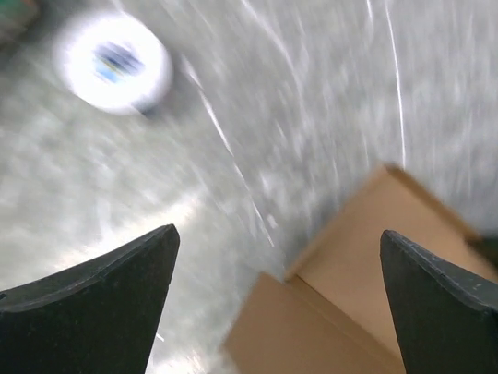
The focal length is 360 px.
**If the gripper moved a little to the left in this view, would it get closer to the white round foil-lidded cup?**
yes

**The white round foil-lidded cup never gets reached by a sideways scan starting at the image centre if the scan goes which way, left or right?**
right

